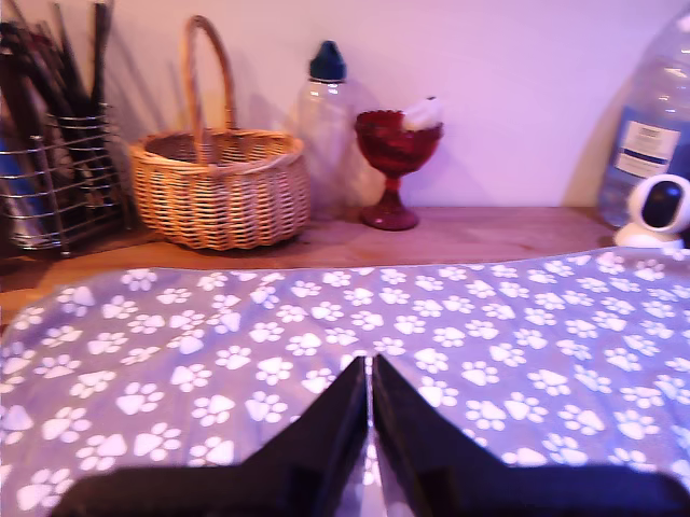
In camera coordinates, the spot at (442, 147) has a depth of 75.6 cm.
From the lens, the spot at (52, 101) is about 57.6 cm away.
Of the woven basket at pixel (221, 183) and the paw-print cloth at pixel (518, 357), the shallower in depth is the paw-print cloth.
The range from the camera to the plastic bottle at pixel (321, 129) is 70.8 cm.
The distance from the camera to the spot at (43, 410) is 38.2 cm.
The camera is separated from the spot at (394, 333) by 49.0 cm.
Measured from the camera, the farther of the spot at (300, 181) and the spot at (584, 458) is the spot at (300, 181).
